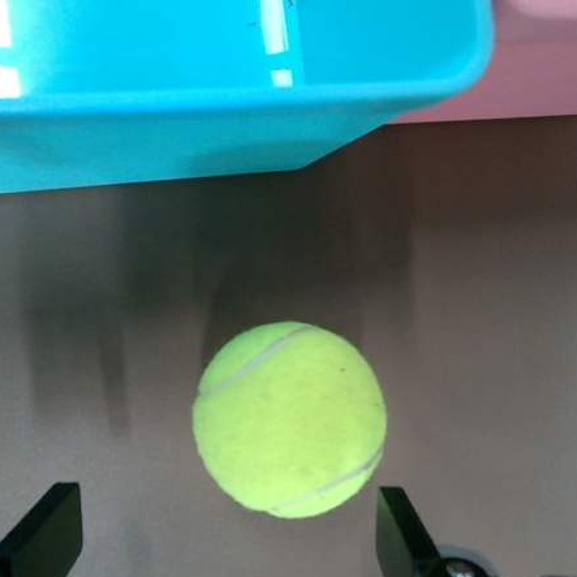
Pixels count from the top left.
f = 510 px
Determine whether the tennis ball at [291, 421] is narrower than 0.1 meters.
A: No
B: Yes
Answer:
B
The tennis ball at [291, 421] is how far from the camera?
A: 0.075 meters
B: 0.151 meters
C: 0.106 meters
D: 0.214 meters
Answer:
B
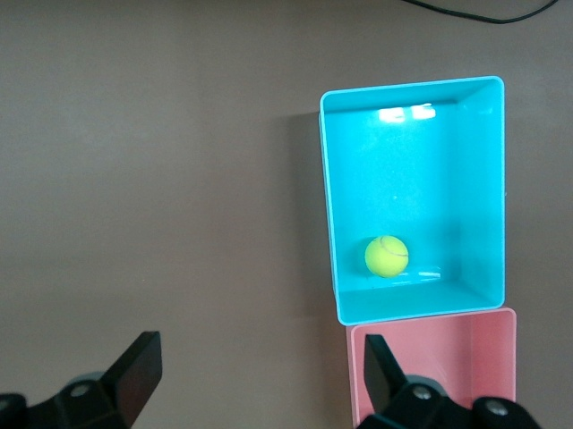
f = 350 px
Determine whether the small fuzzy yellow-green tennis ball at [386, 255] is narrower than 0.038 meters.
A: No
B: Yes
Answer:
A
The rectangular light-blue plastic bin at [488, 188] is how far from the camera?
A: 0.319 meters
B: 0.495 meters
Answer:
B
